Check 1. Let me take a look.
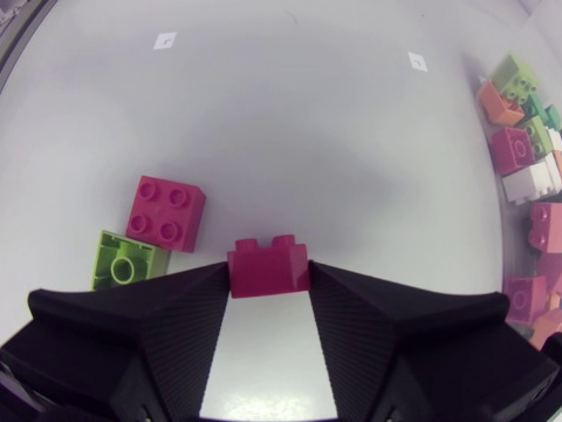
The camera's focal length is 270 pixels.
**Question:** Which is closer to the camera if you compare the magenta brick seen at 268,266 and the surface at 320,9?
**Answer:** When the magenta brick seen at 268,266 and the surface at 320,9 are compared by distance to the camera, the closer is the magenta brick seen at 268,266.

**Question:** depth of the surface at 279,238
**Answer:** Looking through the camera, the surface at 279,238 is about 14.0 centimetres away.

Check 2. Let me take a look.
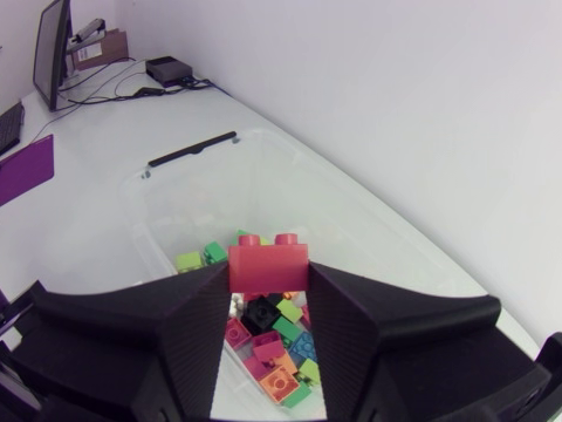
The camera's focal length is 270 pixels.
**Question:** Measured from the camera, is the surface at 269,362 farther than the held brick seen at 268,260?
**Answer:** Yes.

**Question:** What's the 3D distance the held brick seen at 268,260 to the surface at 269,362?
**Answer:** The real-world distance between the held brick seen at 268,260 and the surface at 269,362 is approximately 21.5 centimetres.

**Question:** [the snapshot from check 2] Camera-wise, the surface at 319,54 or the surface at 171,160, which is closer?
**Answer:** The surface at 319,54 and the surface at 171,160 differ in depth, and the closer of them is the surface at 171,160.

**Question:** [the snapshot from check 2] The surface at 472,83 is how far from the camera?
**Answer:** The z-distance from the camera to the surface at 472,83 is 29.4 centimetres.

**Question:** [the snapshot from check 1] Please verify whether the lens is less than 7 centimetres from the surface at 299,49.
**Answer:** No.

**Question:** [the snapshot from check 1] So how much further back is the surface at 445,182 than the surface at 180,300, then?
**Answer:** The depth of the surface at 445,182 minus the depth of the surface at 180,300 comes out to 7.8 centimetres.

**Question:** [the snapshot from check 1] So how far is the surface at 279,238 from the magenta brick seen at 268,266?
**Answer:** The 3D distance between the surface at 279,238 and the magenta brick seen at 268,266 comes to 1.8 centimetres.

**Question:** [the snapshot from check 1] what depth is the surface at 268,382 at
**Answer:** The surface at 268,382 is at a depth of 12.2 centimetres.

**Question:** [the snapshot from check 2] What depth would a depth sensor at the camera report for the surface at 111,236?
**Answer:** Measured from the camera, the surface at 111,236 is 37.7 centimetres away.

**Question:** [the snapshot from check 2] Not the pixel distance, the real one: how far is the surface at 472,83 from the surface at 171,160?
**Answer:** A straight line from the surface at 472,83 to the surface at 171,160 would be 43.0 centimetres long.

